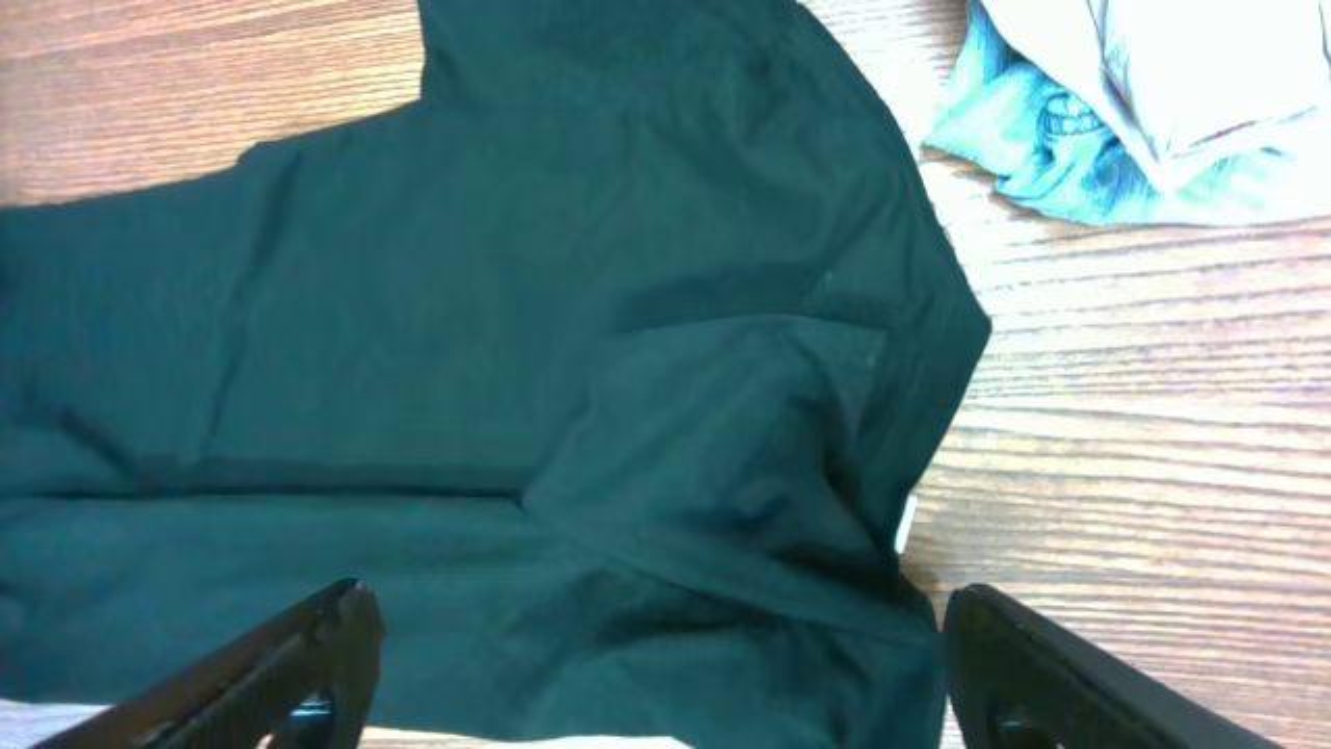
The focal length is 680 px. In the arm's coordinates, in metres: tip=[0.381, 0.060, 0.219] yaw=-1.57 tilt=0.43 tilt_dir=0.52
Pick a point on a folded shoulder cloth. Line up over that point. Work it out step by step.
Folded shoulder cloth: at (726, 460)
Spot straight below the gripper: (767, 428)
Offset right in the picture ~ -0.018 m
Offset up in the picture ~ -0.015 m
Picture right, in the arm's axes = (cos(yaw), sin(yaw)) = (cos(-1.57), sin(-1.57)) = (0.001, -1.000)
Picture up, in the arm's axes = (-sin(yaw), cos(yaw)) = (1.000, 0.001)
Move = offset right * picture right + offset up * picture up = -0.018 * (0.001, -1.000) + (-0.015) * (1.000, 0.001) = (-0.015, 0.018) m
New position = tip + move = (0.381, 0.060) + (-0.015, 0.018) = (0.366, 0.078) m
Distance to move = sqrt((-0.015)**2 + 0.018**2) = 0.023 m
Already lined up (within 0.02 m)? 0.023 >= 0.02, so no
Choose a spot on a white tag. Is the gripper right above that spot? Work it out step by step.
White tag: at (907, 521)
Spot straight below the gripper: (767, 428)
Offset right in the picture ~ 0.061 m
Offset up in the picture ~ -0.043 m
Picture right, in the arm's axes = (cos(yaw), sin(yaw)) = (cos(-1.57), sin(-1.57)) = (0.001, -1.000)
Picture up, in the arm's axes = (-sin(yaw), cos(yaw)) = (1.000, 0.001)
Move = offset right * picture right + offset up * picture up = 0.061 * (0.001, -1.000) + (-0.043) * (1.000, 0.001) = (-0.043, -0.061) m
New position = tip + move = (0.381, 0.060) + (-0.043, -0.061) = (0.338, -0.001) m
Distance to move = sqrt((-0.043)**2 + (-0.061)**2) = 0.075 m
Lined up (within 0.02 m)? 0.075 >= 0.02, so no
